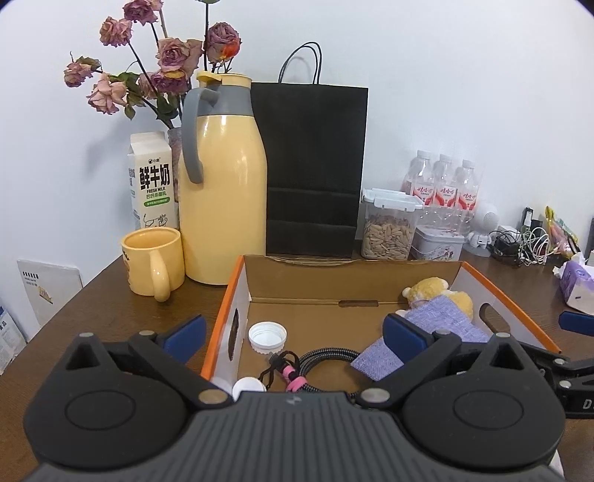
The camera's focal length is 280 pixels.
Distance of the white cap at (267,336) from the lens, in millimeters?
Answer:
The white cap at (267,336) lies at roughly 289 mm from the camera.
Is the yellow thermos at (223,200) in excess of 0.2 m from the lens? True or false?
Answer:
True.
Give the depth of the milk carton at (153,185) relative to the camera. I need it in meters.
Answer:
The milk carton at (153,185) sits 0.438 m from the camera.
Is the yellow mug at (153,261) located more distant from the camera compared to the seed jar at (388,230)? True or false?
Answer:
False.
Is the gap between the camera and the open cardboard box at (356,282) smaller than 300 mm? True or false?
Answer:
False.
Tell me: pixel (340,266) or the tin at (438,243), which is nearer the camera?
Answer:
Of the two, pixel (340,266) and the tin at (438,243), the one nearest the camera is pixel (340,266).
